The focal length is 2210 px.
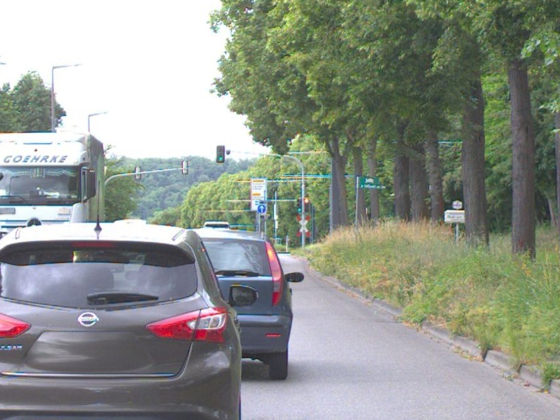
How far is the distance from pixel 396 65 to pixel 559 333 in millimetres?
26883

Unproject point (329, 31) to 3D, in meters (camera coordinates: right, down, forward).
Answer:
(1.12, -4.08, 51.08)

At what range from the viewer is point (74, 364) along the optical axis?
12.4 meters

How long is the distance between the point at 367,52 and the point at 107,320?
4255 cm

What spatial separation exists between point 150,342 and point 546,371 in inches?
421

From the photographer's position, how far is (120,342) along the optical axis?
484 inches

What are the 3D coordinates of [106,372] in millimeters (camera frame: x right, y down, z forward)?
(-977, 906, 12395)

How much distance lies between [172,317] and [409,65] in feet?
123

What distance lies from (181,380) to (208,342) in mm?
368

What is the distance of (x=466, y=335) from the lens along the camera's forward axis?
30584 mm

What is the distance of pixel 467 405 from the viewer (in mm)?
19296

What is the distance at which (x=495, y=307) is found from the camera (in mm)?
28417

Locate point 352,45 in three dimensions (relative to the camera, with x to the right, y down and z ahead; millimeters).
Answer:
(1821, -4063, 55189)

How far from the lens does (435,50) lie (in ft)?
156

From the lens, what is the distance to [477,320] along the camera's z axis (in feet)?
95.5

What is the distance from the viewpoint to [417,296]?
39.4 meters

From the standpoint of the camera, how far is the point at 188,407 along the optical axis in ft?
40.3
